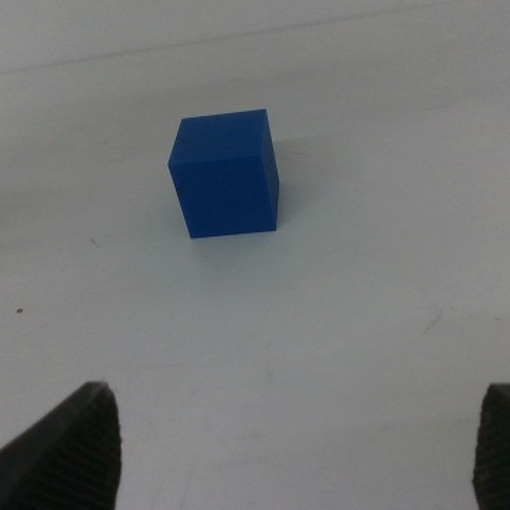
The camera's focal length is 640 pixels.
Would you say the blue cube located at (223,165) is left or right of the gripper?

left

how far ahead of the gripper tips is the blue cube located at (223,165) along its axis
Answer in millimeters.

230

